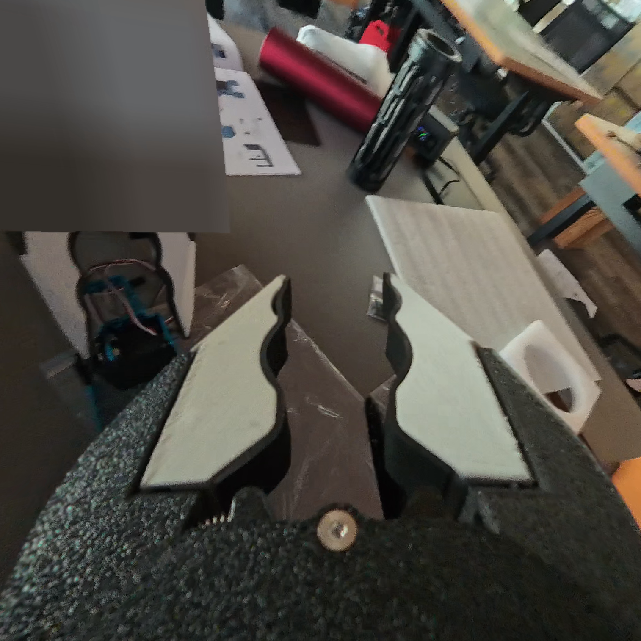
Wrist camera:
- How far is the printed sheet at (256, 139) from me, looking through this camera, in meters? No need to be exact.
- 0.45 meters
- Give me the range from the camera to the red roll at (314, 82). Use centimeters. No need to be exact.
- 50 centimeters
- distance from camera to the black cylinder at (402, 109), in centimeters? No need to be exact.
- 39 centimeters
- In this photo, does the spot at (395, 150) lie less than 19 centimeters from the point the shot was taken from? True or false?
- false
